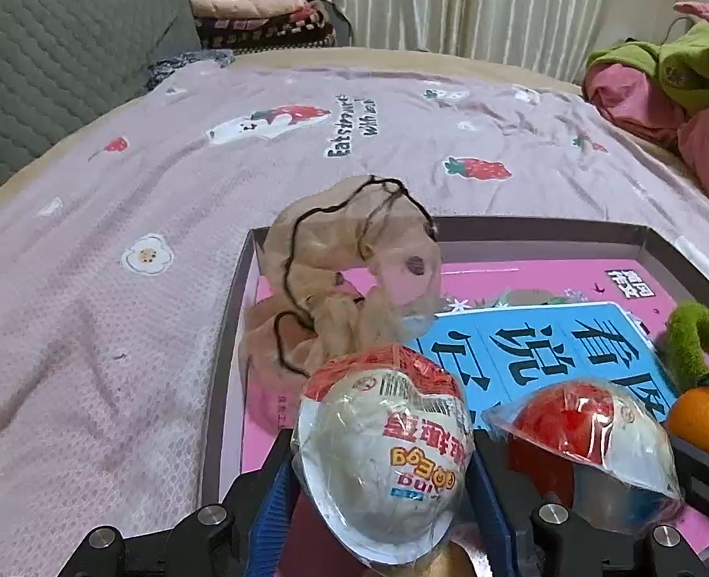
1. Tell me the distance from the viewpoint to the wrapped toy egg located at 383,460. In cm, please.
8.3
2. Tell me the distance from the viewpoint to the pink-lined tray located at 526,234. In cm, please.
25.2
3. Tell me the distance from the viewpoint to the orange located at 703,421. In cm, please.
9.7
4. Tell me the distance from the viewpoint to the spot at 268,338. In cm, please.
16.2
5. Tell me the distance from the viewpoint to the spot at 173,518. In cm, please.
12.3
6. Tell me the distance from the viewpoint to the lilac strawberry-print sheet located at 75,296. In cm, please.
20.4
